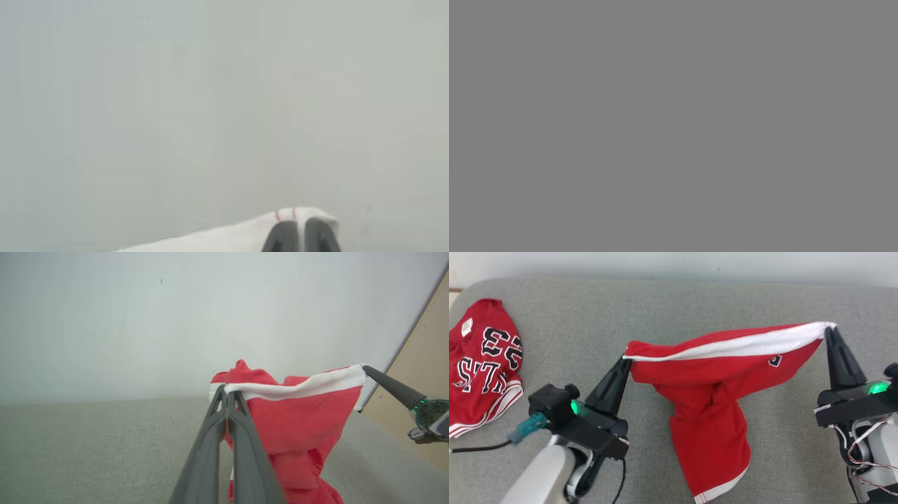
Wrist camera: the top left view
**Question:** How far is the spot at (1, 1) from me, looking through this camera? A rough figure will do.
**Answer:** Its depth is about 59 cm.

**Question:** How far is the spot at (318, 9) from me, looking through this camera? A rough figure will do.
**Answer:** Its depth is about 42 cm.

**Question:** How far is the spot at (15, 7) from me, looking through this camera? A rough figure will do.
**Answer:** Its depth is about 59 cm.

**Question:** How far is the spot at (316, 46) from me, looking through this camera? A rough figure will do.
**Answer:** Its depth is about 44 cm.

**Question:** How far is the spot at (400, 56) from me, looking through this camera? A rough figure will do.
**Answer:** Its depth is about 40 cm.

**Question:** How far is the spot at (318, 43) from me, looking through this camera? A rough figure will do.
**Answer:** Its depth is about 43 cm.

